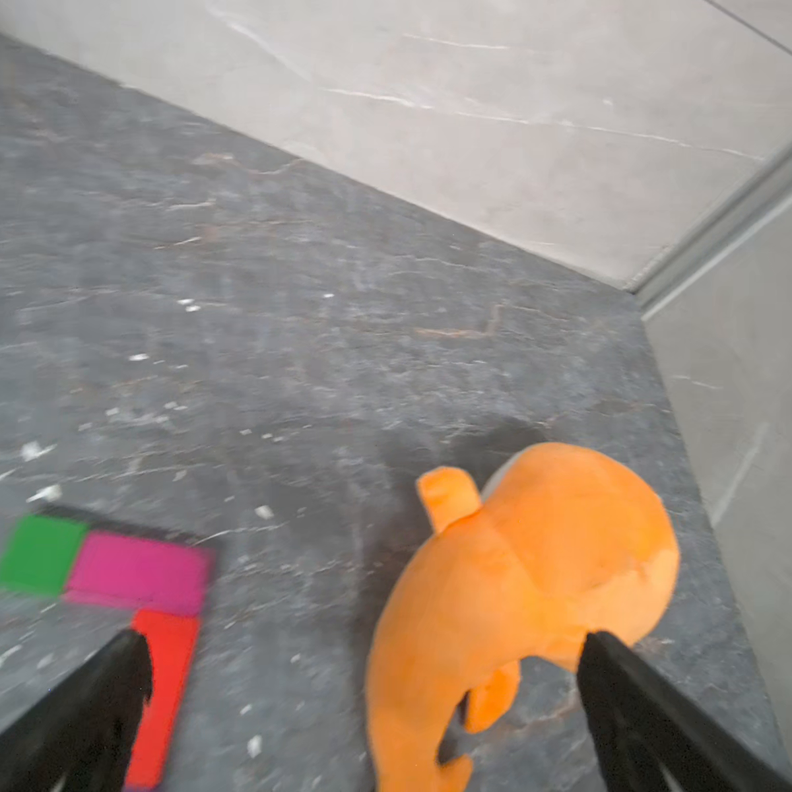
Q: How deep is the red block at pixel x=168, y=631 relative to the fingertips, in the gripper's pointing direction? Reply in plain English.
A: 0.076 m.
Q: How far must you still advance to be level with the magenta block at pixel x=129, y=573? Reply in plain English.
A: 0.095 m more.
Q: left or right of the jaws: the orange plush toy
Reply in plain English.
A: Pretty sure it's right.
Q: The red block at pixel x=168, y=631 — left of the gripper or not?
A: yes
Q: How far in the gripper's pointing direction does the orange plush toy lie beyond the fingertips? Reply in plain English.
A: About 0.102 m.
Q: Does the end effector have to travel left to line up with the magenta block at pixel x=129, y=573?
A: yes
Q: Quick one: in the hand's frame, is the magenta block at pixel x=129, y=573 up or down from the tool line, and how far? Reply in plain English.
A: Move 0.081 m down.
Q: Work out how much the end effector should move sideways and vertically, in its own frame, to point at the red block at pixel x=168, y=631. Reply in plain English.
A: The gripper should go 0.097 m left and 0.095 m down.
